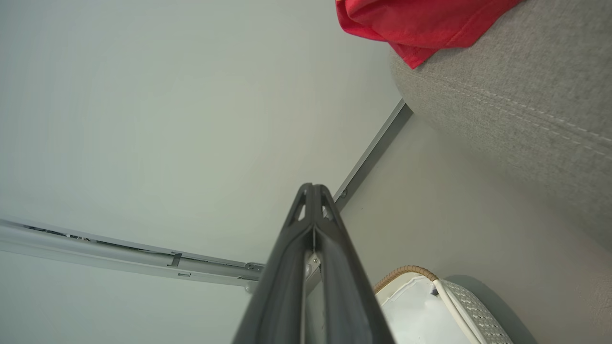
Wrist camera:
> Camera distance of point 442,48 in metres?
0.230 m.
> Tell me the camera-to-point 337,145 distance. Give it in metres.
0.714 m.
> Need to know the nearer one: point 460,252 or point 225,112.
Point 460,252.
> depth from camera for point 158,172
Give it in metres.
0.652 m.
